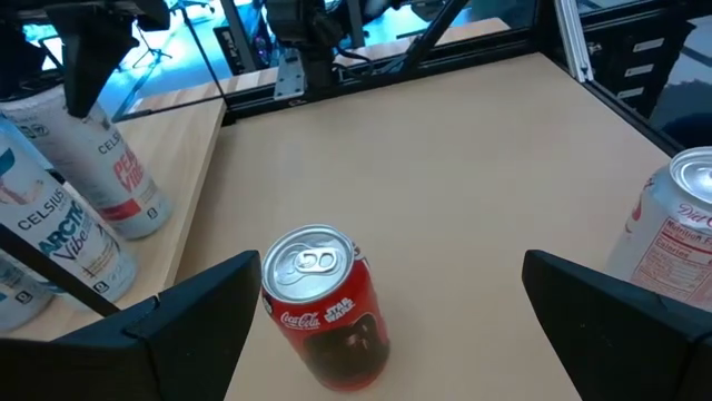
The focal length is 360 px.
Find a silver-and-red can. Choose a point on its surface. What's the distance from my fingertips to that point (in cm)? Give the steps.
Where the fingertips would meet: pixel (392, 268), depth ≈ 11.0 cm
Silver-and-red can: pixel (319, 300), depth ≈ 19.3 cm
Forward = object depth - fingertip depth = 19.3 - 11.0 = 8.3 cm
Right of the fingertips ≈ -3.1 cm
Down from the fingertips ≈ 3.2 cm
Total distance = √(forward² + right² + down²) = √(8.3² + (-3.1)² + 3.2²) = 9.4 cm
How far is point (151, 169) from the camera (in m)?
0.471
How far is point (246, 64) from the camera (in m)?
2.054
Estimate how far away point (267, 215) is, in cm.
44.3
